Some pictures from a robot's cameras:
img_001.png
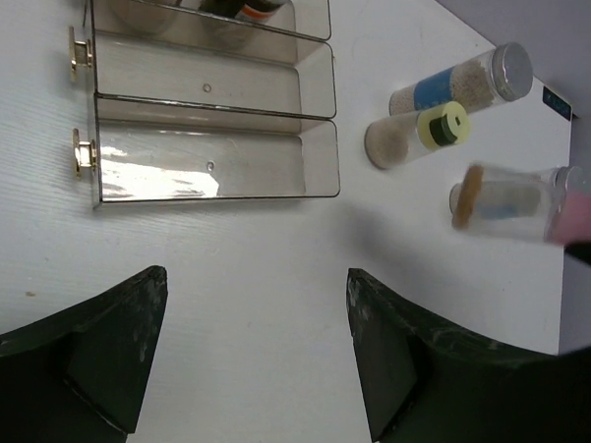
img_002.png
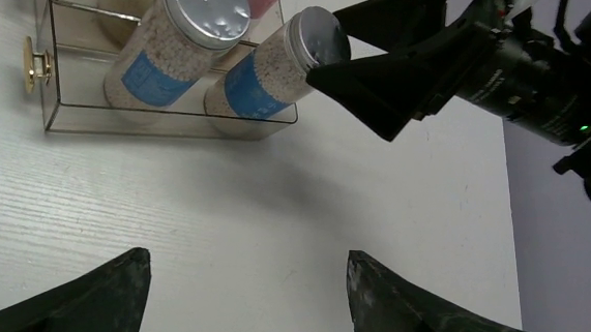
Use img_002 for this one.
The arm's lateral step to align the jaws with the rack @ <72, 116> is 139 mm left.
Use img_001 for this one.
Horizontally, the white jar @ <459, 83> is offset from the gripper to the right.
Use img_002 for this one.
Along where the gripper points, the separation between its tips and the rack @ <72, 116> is 169 mm.
